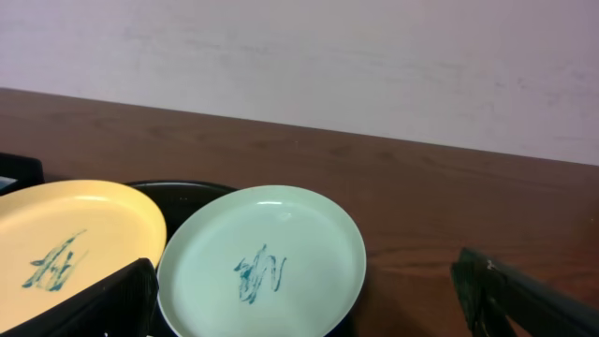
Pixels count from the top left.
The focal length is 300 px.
Gripper shoves the blue scribble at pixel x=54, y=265 sideways, camera view: which way does it go, left or right? Answer in JSON. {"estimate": "left"}
Splitting the image down the middle and listing items per half, on which half's list, left or right, does the blue scribble appear? Answer in JSON. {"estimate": "left"}
